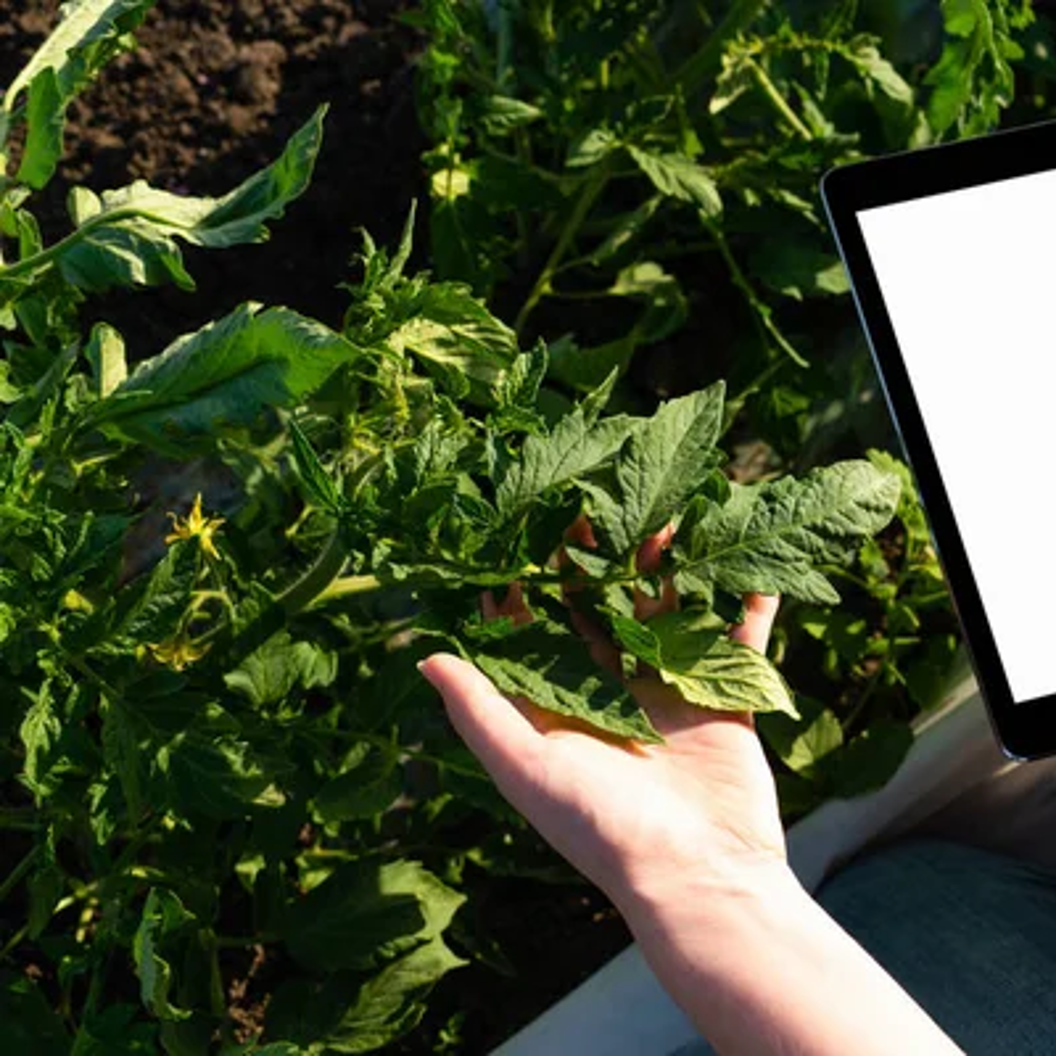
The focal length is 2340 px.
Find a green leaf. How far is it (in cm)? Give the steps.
Position in the image: (172, 220)
Edge pixels: (1, 275), (312, 167)
Apparent span = sqrt((312 - 1)^2 + (275 - 167)^2) = 329 px
True span ≈ 11.8 cm
Depth = focal length * true span / apparent span = 2340 * 11.8 / 329 = 83.9 cm
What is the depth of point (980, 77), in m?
0.987
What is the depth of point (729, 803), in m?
0.829
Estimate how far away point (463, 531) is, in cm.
81.2
